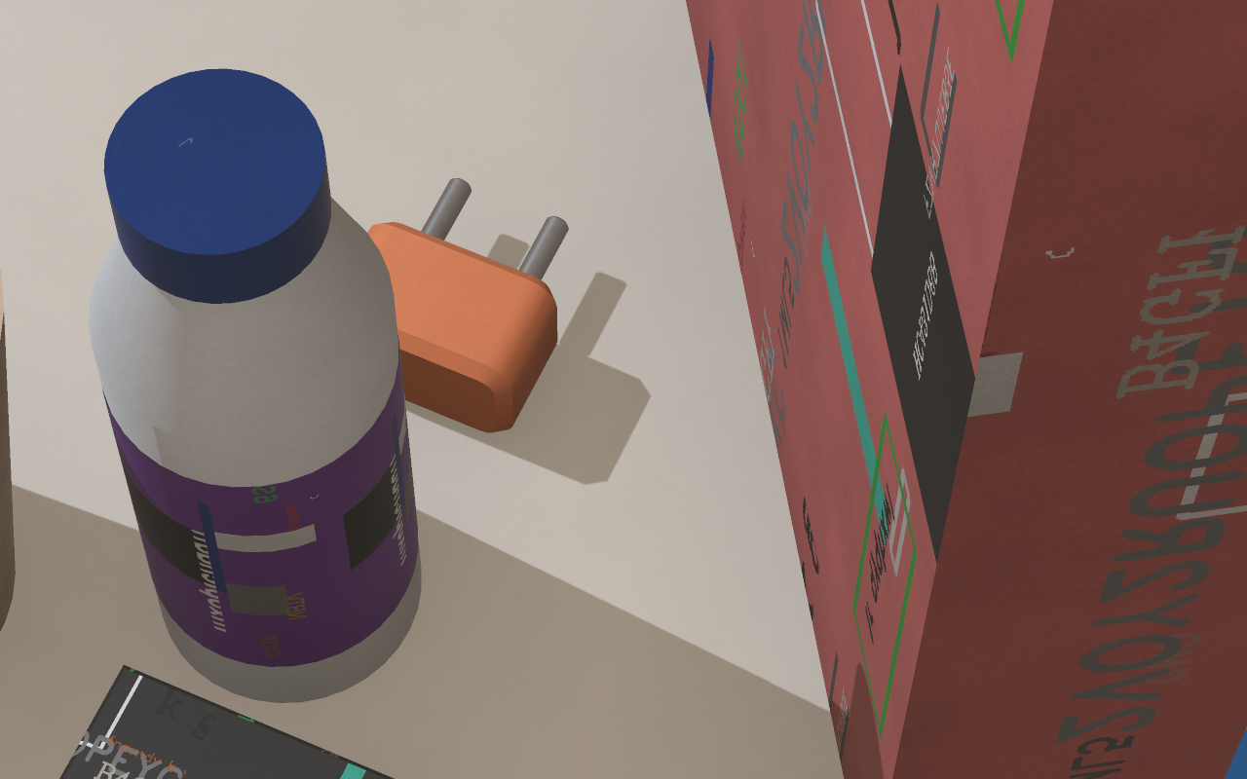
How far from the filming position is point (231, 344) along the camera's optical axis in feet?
1.544

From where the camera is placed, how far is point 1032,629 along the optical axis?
1.517ft

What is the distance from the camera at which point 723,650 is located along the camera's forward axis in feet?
1.869

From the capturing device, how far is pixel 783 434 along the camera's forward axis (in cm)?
57.5

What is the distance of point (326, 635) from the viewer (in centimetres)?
54.5

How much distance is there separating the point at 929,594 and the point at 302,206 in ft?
0.324

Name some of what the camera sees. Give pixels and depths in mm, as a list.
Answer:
- bottle (255, 391): 477 mm

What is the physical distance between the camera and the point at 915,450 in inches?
17.46

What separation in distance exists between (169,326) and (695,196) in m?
0.164

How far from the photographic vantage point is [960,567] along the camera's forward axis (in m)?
0.441

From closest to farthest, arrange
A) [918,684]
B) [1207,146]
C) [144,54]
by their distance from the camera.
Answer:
[1207,146], [918,684], [144,54]

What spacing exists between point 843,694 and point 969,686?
6.9 centimetres

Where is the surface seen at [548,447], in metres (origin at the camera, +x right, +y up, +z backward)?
(-0.013, -0.010, -0.588)

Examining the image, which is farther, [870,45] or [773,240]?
[773,240]

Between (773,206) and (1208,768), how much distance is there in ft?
0.374

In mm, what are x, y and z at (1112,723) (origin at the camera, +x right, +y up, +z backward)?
(72, -49, -497)

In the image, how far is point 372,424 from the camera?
50.0 cm
